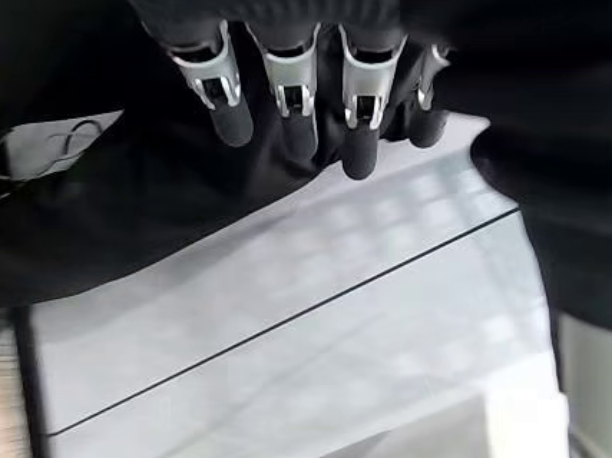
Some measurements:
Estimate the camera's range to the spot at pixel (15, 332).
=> 84.4 cm
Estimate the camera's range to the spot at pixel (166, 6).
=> 8.4 cm
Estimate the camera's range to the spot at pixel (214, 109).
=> 15.0 cm
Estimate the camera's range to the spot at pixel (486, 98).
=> 6.5 cm
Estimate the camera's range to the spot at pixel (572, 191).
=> 6.2 cm
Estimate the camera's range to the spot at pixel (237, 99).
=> 14.9 cm
